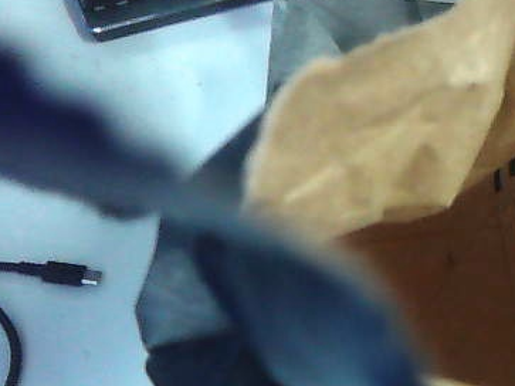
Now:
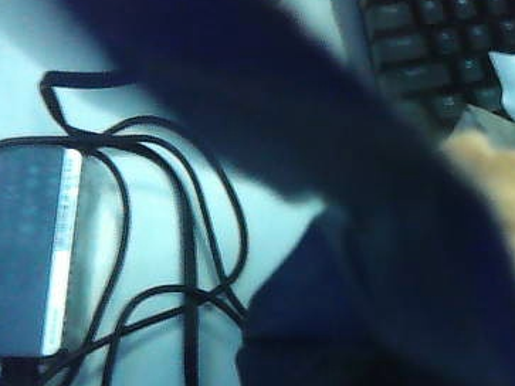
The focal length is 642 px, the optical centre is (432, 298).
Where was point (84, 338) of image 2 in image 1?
out of view
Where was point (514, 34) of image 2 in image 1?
out of view
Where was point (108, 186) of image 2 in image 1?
out of view
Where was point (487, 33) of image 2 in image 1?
out of view
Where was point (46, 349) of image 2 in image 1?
out of view
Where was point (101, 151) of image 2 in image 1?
out of view
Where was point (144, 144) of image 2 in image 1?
out of view
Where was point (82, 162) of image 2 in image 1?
out of view
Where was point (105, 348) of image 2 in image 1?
out of view
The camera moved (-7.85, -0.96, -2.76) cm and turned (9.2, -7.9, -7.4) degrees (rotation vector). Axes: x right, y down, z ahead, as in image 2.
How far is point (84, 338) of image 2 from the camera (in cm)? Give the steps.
Same point in image 1: out of view, so can't triangulate
Estimated depth ≈ 33.3 cm
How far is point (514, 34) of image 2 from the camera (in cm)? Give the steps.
Same point in image 1: out of view, so can't triangulate
Estimated depth ≈ 37.5 cm
